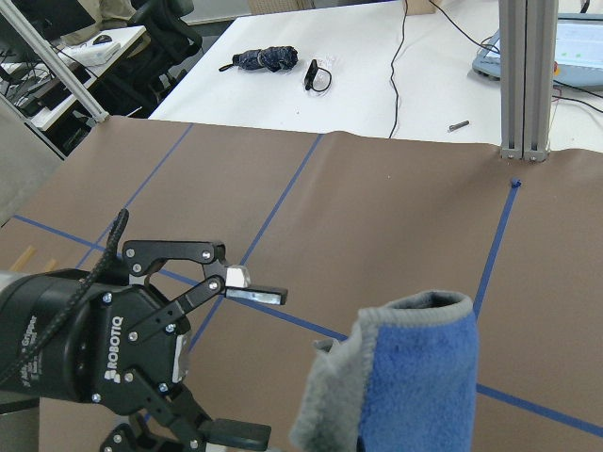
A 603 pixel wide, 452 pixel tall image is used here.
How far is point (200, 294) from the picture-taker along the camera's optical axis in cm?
27.3

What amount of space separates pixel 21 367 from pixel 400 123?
917mm

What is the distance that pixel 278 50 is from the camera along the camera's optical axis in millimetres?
1326

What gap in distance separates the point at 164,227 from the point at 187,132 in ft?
1.044

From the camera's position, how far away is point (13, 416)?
0.987ft

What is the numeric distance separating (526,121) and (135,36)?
6.345 ft

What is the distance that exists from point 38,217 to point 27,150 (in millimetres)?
753

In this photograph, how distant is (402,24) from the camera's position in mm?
1271

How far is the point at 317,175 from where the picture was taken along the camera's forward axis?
859 mm

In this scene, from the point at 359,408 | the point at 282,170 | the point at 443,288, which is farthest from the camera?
the point at 282,170

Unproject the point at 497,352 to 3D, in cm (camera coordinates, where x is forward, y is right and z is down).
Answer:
(54.6, 24.4, 16.1)

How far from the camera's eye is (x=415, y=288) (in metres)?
0.638

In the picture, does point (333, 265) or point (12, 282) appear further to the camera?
point (333, 265)

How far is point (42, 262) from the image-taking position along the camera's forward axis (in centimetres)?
101.8

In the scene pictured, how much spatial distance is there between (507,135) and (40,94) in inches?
74.78

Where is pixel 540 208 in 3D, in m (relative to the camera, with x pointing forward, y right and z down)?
(0.643, 0.351, -0.024)

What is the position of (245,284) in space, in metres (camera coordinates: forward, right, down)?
(0.282, -0.037, 0.039)

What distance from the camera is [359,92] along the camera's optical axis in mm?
1147

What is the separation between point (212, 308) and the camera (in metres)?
0.754

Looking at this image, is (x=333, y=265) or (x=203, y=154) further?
(x=203, y=154)

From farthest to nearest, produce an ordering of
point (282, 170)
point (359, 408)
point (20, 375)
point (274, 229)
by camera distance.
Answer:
1. point (282, 170)
2. point (274, 229)
3. point (20, 375)
4. point (359, 408)

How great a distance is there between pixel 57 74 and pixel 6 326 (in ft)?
3.841

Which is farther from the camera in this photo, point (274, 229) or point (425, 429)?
point (274, 229)
